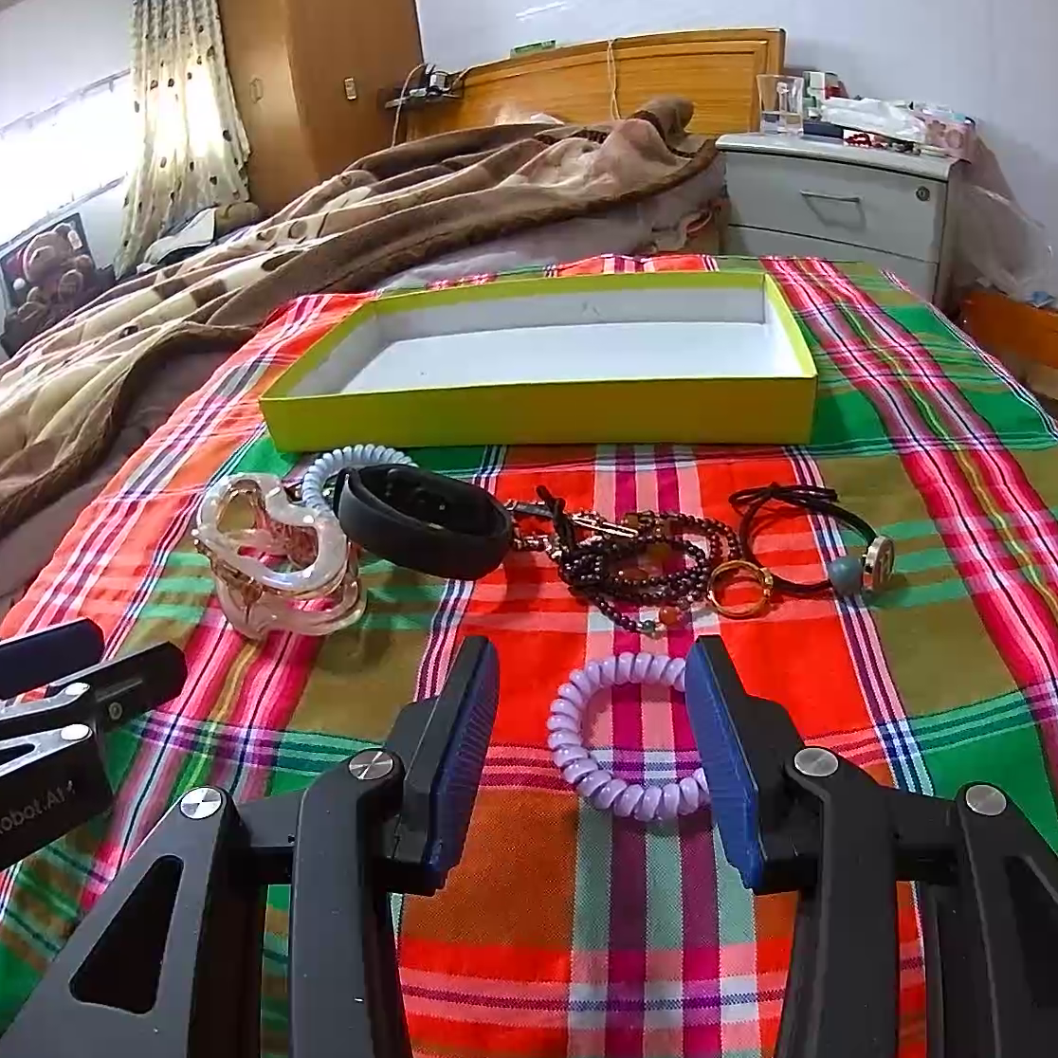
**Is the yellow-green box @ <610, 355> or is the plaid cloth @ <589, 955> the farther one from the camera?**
the yellow-green box

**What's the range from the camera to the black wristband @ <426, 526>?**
7.0 inches

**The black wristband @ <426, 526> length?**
2.4 inches

